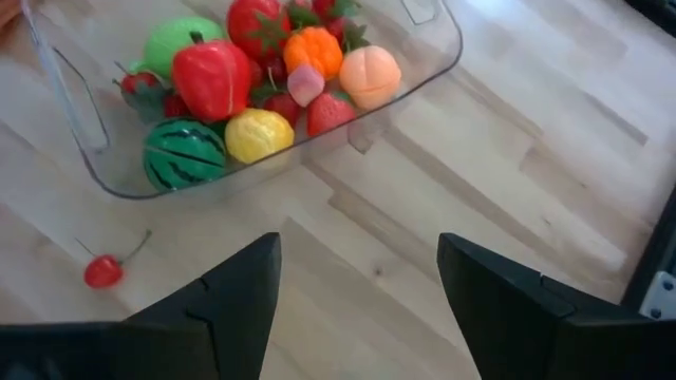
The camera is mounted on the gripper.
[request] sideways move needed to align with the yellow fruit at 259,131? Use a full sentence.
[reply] Relative to the jaws, the side-to-side position of the yellow fruit at 259,131 is 7.1 centimetres to the left.
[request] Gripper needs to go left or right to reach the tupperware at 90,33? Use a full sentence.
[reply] Horizontally, the tupperware at 90,33 is offset from the gripper to the left.
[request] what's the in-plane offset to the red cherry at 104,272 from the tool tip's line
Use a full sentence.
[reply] Lining up the fingers on the red cherry at 104,272 means moving them 18.7 centimetres to the left and 9.3 centimetres down.
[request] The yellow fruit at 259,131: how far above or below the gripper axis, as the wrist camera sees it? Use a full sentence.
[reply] The TCP, moving up or down in the tool frame to center on the yellow fruit at 259,131, needs to go 0.5 centimetres up.
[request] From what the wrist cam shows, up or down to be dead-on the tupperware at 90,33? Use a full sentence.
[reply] To aim directly at the tupperware at 90,33, the end effector must shift, in its own camera frame, up.
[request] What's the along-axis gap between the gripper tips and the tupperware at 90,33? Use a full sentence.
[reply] The gripper's remaining advance to be level with the tupperware at 90,33 is 25.0 centimetres.
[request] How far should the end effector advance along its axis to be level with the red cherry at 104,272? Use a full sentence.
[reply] Along the gripper's pointing direction, the red cherry at 104,272 lies ahead of the fingertips by 12.3 centimetres.
